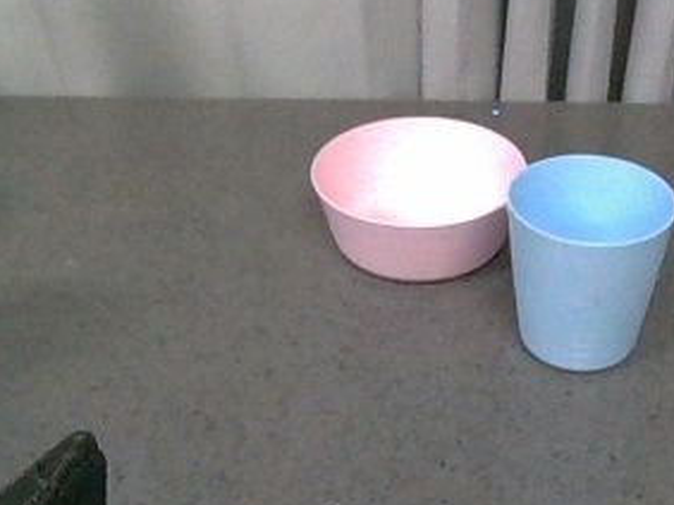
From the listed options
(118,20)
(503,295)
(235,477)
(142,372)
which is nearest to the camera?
(235,477)

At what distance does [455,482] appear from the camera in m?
0.399

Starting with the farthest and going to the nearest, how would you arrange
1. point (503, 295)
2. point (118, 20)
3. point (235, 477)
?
point (118, 20)
point (503, 295)
point (235, 477)

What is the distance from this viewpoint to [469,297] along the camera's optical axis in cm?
50.5

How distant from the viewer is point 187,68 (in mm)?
739

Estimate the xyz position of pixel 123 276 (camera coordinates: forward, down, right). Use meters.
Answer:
(0.542, 0.013, -0.118)

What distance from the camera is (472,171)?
1.858 feet

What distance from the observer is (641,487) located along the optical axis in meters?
0.388

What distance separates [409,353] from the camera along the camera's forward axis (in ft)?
1.542

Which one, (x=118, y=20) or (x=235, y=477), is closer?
(x=235, y=477)

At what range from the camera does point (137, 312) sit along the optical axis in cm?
51.4

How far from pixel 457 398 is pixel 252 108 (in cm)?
34.4

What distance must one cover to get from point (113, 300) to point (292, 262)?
0.099 metres

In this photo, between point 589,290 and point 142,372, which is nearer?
point 589,290

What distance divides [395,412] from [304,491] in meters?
0.059

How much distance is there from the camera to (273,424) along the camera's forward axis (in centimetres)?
43.5

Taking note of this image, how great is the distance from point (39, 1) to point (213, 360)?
0.366 m

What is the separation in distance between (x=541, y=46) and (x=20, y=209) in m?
0.370

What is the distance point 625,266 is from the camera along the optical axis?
403mm

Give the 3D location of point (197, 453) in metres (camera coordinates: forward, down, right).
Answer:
(0.423, 0.088, -0.060)

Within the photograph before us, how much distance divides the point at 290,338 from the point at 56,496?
0.398m

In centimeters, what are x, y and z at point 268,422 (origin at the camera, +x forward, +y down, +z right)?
(43.7, 7.7, -3.0)
